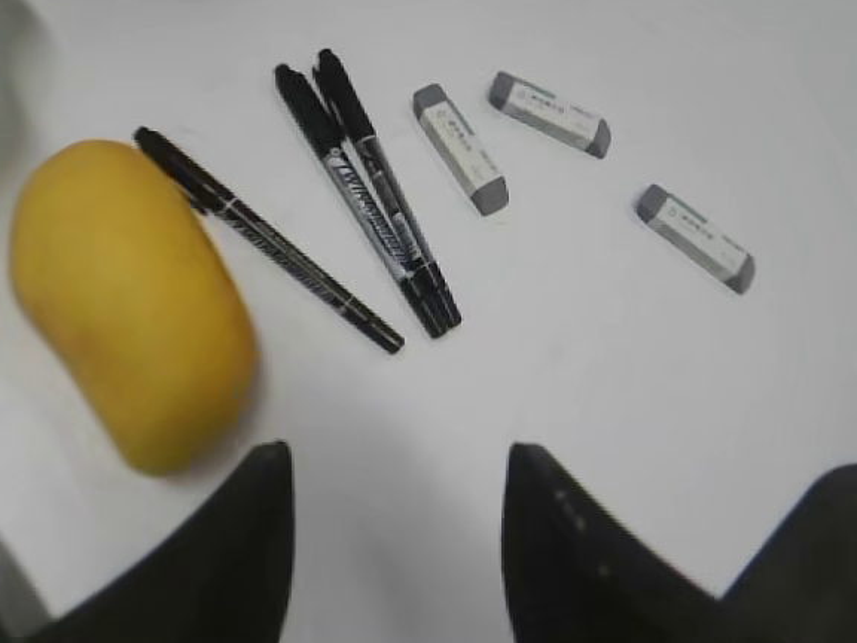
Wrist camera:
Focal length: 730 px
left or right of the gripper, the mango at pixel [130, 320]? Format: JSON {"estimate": "left"}
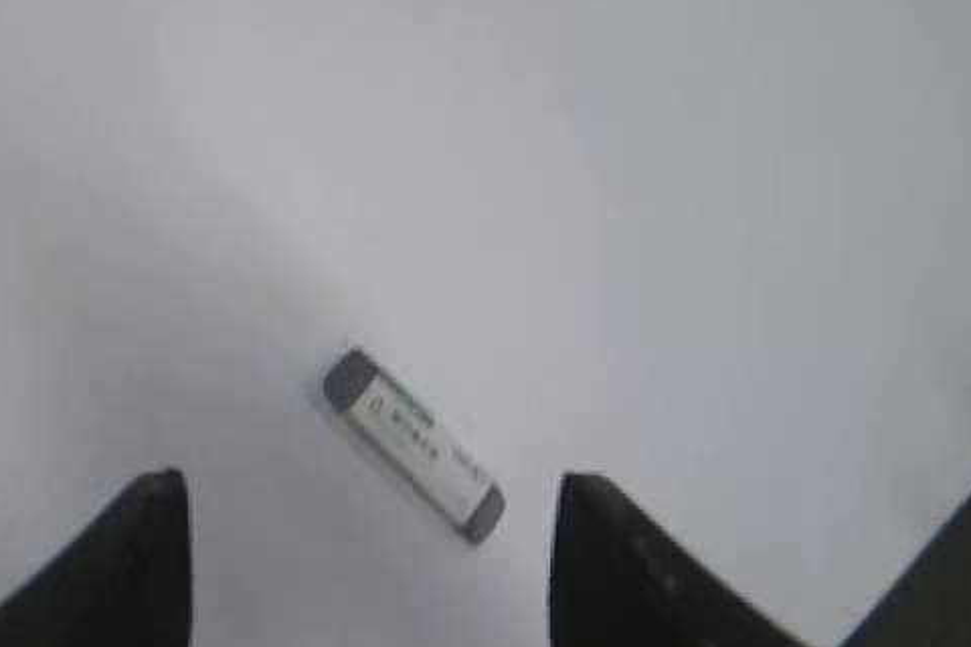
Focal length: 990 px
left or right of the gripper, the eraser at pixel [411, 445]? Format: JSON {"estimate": "right"}
